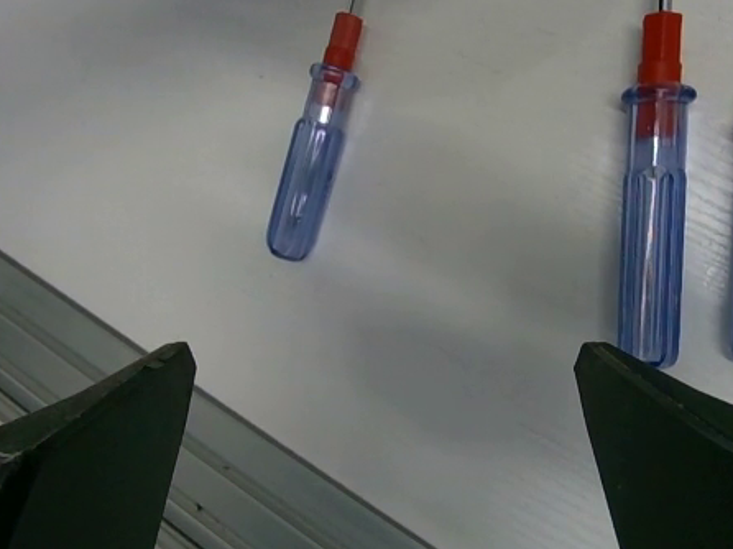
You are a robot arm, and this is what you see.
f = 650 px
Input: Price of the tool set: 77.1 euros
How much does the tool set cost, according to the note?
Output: 77.1 euros
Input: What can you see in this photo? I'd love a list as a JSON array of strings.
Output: ["screwdrivers with clear blue handles and red collars", "white tabletop", "grey metal rail", "dark gripper fingers"]
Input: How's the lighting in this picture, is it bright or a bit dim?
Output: It's a bit dim and uneven, with soft shadows across the white surface.
Input: Give me the range from the camera to the point at (659, 163). Answer in a sentence.
Output: The camera sees the point at (659, 163) at a depth of 20.8 cm.
Input: How far away from the viewer does the aluminium rail located at (102, 334) sit? Answer in a sentence.
Output: The scene depth at the aluminium rail located at (102, 334) is 33.2 cm.
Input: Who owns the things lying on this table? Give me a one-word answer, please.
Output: Unknown
Input: At what distance from the camera does the point at (168, 89) appear? Answer in a sentence.
Output: The distance from the camera to the point at (168, 89) is 30.8 cm.
